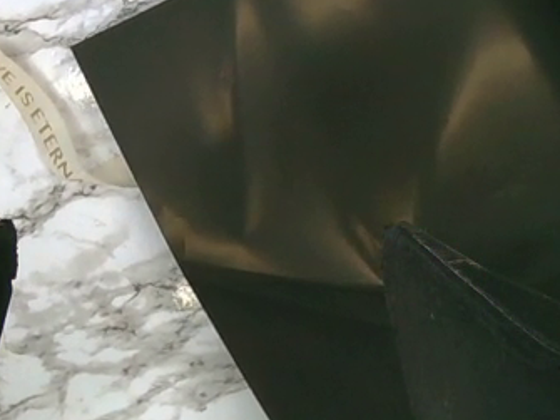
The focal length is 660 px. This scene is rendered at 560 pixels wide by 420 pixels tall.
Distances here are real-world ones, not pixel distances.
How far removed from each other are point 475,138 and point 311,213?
0.323ft

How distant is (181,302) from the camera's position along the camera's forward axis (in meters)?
0.399

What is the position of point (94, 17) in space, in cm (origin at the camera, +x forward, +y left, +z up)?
(35.4, 10.5, 10.8)

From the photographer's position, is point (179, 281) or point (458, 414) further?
point (179, 281)

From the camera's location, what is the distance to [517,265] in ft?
1.255

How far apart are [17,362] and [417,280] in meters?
0.345

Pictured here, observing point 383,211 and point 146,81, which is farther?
point 383,211

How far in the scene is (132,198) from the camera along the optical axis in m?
0.383

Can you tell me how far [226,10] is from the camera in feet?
1.117

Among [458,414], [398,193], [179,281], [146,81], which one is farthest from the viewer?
[179,281]

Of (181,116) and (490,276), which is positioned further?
(181,116)

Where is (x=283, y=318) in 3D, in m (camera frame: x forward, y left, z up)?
(0.363, -0.001, -0.058)

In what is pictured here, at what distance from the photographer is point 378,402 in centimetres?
38.5

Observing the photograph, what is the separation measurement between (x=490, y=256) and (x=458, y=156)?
2.37 inches

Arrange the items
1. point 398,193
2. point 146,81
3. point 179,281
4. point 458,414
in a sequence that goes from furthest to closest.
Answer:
point 179,281 → point 398,193 → point 146,81 → point 458,414

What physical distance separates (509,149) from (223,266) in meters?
0.169

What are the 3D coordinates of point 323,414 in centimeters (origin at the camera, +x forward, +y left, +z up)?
(37.7, -2.3, -11.2)

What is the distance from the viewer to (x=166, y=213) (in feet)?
1.133

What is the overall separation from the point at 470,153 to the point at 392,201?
5.0 cm

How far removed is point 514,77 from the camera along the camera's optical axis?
0.360 meters

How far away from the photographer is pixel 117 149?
1.218ft

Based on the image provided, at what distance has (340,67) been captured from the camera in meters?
0.350

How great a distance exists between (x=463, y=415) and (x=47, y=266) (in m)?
0.330
